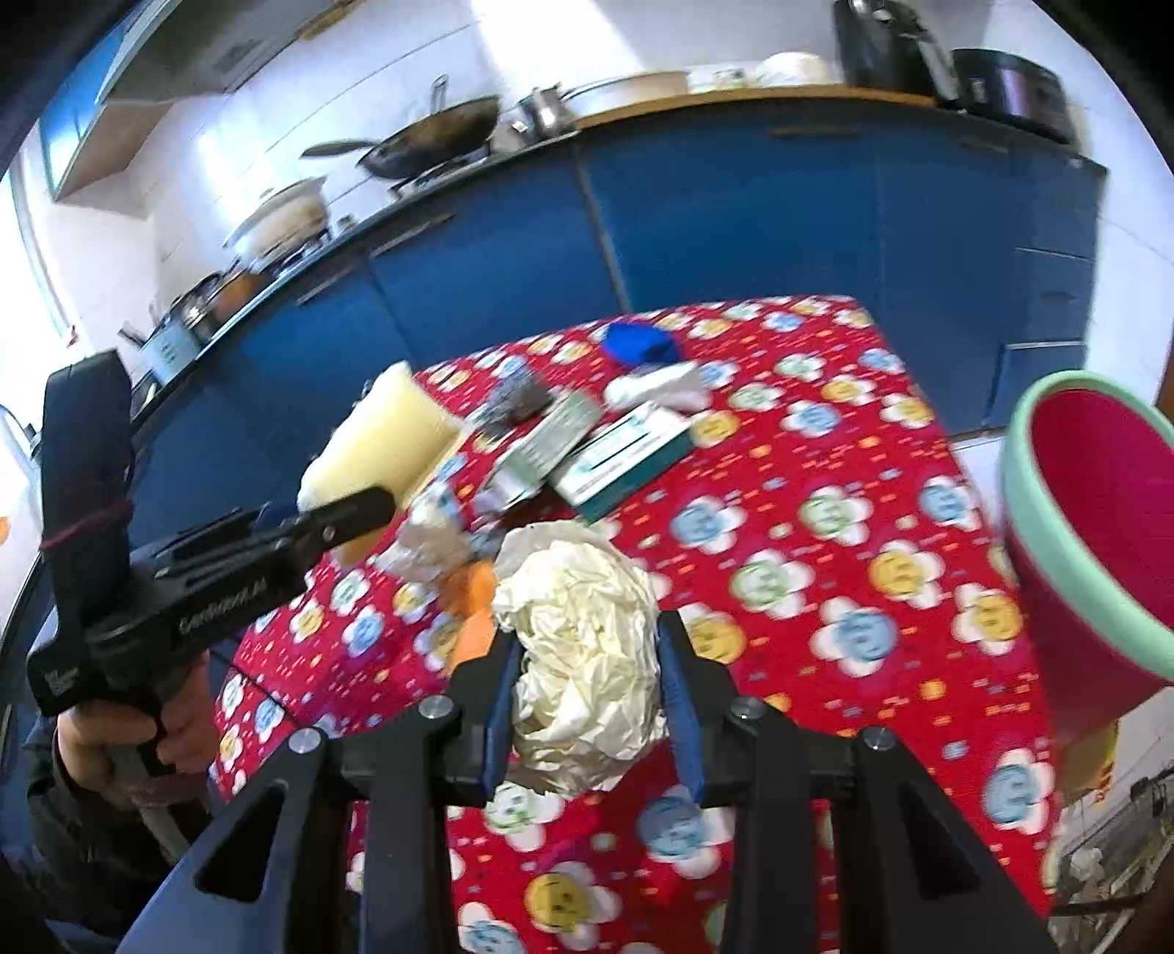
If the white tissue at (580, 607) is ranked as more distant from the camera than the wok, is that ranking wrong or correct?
wrong

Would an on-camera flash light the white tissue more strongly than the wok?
yes

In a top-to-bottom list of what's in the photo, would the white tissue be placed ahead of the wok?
no

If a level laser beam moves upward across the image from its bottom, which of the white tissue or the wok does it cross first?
the white tissue

